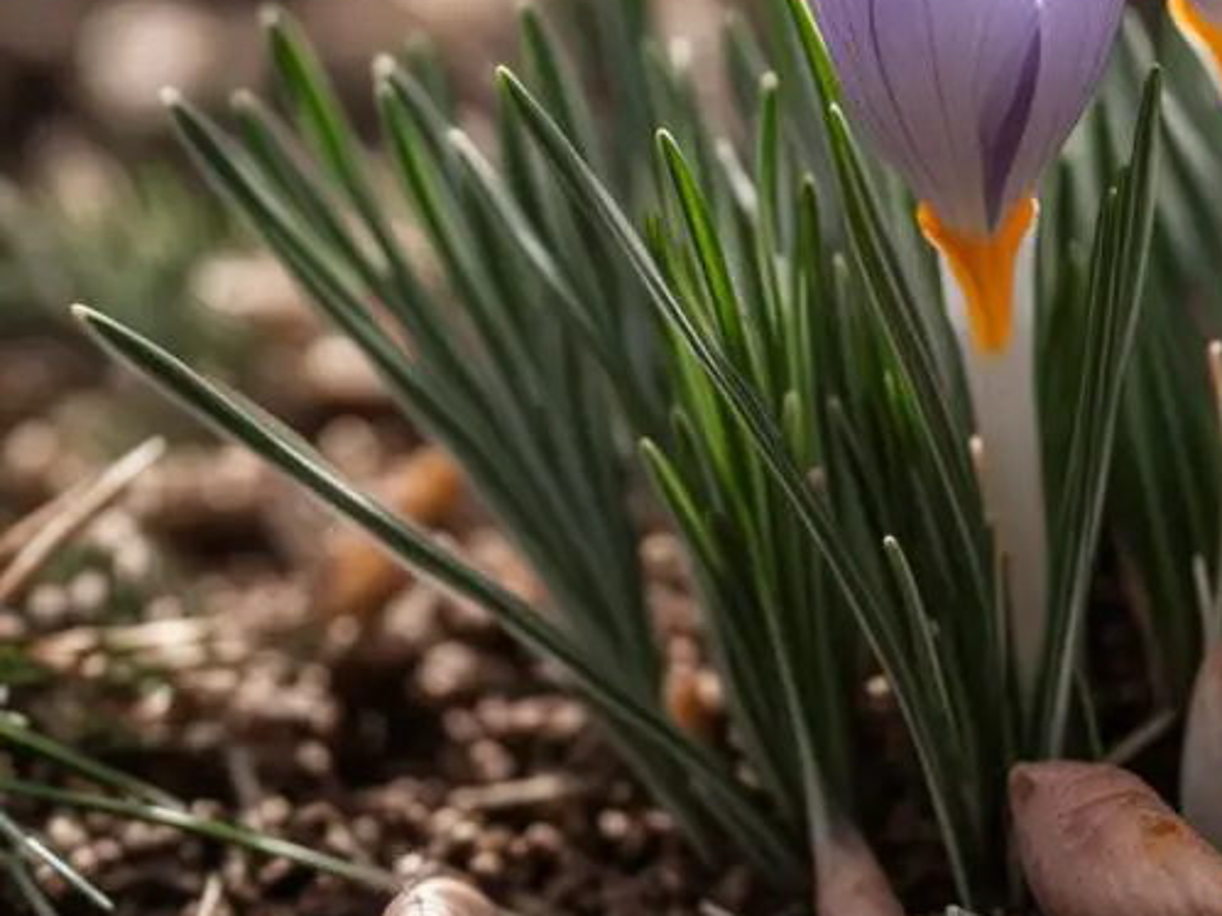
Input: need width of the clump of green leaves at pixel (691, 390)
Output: The clump of green leaves at pixel (691, 390): about 11.3 cm.
